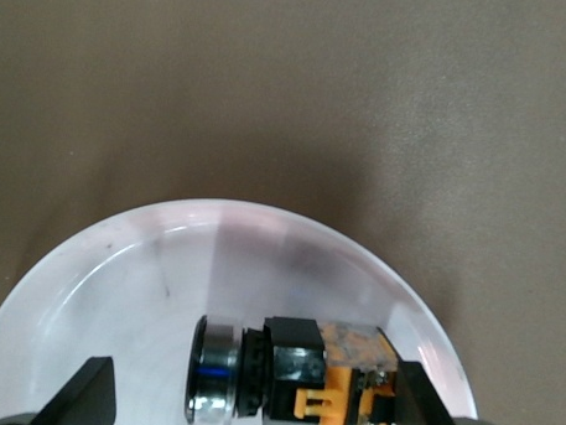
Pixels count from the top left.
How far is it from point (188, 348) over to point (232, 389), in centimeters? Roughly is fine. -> 4
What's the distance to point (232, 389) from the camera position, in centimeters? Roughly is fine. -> 15
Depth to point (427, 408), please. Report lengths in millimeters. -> 120
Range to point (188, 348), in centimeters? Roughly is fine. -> 19
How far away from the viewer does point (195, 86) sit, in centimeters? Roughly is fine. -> 18
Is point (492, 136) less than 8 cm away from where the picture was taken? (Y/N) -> N
